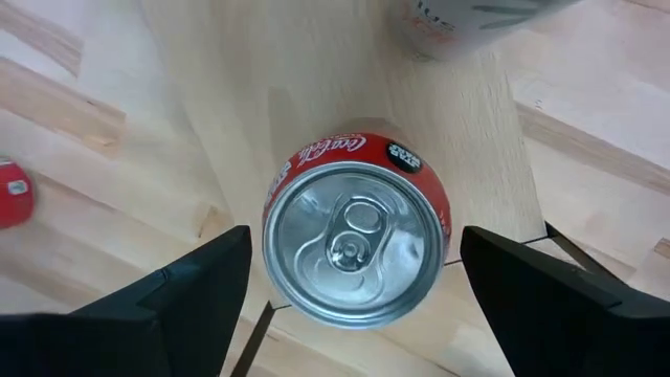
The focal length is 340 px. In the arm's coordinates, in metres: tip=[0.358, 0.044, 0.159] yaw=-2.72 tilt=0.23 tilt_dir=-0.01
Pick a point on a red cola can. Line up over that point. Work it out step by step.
Red cola can: at (356, 236)
Where the gripper would land: (366, 244)
Offset right in the image ≈ -0.002 m
Offset up in the image ≈ 0.006 m
Image right, in the arm's axes = (cos(yaw), sin(yaw)) = (cos(-2.72), sin(-2.72)) = (-0.912, -0.409)
Image up, in the arm's axes = (-sin(yaw), cos(yaw)) = (0.409, -0.912)
Move = offset right × image right + offset up × image up = -0.002 × (-0.912, -0.409) + 0.006 × (0.409, -0.912) = (0.004, -0.005) m
Target = tip + move = (0.358, 0.044) + (0.004, -0.005) = (0.362, 0.039) m
Distance to move = √(0.004² + (-0.005)²) = 0.006 m
Lined up already (within 0.02 m)? 0.006 < 0.02, so yes
